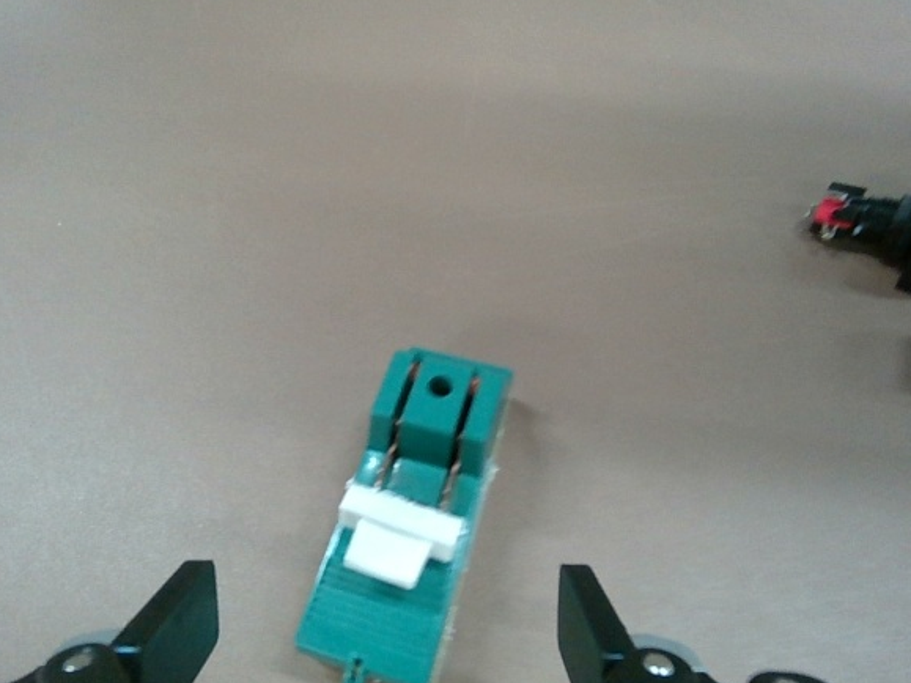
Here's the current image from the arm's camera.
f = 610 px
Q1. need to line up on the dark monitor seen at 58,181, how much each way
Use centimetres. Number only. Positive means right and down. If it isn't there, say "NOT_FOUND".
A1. NOT_FOUND

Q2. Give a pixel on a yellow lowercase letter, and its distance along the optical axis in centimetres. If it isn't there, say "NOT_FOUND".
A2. NOT_FOUND

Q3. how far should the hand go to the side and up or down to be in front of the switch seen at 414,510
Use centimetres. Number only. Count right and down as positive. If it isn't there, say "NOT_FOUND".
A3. 0.7, -1.6

